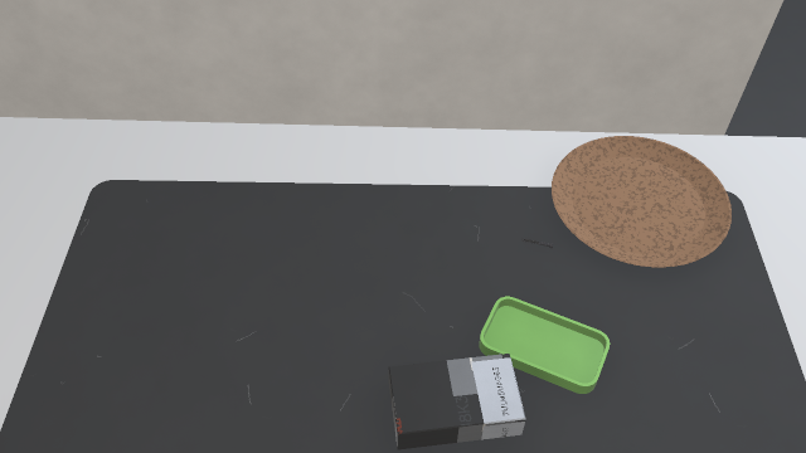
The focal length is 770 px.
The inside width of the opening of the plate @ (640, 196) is 14.9 cm.
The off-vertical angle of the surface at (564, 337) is 90°.
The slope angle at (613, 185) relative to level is 0°.
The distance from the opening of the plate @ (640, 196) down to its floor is 0.8 cm.
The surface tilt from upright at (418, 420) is 90°.
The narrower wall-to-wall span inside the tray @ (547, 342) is 4.6 cm.
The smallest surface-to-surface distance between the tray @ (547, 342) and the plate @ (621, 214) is 7.1 cm.
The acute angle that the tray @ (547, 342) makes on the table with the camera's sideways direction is 26°.
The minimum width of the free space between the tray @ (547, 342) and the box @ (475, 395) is 0.5 cm.
